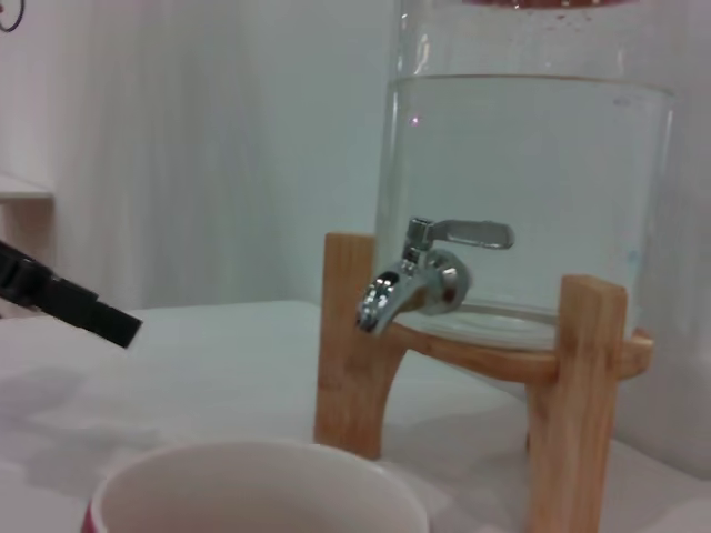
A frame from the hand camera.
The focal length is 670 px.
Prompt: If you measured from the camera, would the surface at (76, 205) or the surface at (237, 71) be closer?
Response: the surface at (237, 71)

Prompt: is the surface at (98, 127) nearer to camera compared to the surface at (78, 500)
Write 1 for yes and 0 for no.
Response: 0

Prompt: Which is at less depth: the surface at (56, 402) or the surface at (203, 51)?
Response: the surface at (56, 402)

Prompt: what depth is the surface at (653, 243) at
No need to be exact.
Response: 47 cm

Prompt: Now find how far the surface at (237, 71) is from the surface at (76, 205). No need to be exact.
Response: 83 cm

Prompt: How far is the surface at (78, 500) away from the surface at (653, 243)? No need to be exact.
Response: 39 cm

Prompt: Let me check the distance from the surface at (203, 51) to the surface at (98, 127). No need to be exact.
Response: 52 cm

